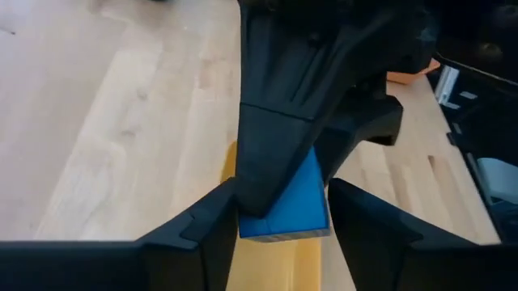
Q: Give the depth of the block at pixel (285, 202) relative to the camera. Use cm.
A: Depth: 9.2cm.
